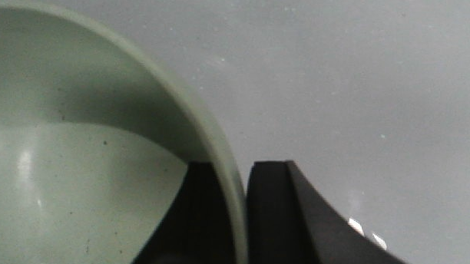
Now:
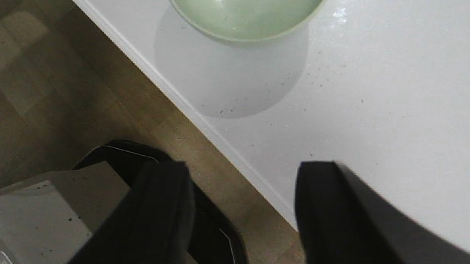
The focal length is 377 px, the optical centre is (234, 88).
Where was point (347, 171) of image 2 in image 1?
on the gripper
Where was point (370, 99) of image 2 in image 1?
out of view
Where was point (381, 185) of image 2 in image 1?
out of view
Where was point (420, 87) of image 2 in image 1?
out of view
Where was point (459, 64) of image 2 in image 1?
out of view
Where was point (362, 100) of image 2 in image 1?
out of view
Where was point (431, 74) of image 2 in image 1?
out of view
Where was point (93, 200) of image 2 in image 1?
hidden
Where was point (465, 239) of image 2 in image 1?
out of view
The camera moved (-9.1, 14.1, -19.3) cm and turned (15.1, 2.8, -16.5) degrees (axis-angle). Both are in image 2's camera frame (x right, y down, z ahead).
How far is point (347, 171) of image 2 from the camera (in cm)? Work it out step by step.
Match in image 1: it moves with the camera, so can't triangulate
Estimated depth ≈ 10.2 cm
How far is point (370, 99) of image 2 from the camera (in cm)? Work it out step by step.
Match in image 1: out of view, so can't triangulate
Estimated depth ≈ 31.5 cm
